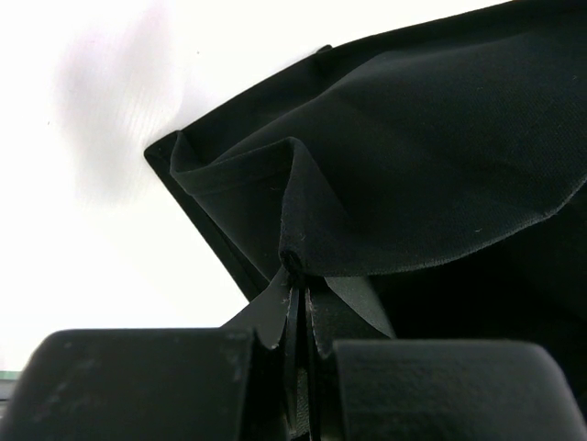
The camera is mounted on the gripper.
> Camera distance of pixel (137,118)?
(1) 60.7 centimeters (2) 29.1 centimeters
2
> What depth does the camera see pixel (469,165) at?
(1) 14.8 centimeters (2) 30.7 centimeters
1
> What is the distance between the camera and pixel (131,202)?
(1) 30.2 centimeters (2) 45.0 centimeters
1
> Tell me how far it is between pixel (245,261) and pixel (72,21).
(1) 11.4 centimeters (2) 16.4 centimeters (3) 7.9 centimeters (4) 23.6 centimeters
4
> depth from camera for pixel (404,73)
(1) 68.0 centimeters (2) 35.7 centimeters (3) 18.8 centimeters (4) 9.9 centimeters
3
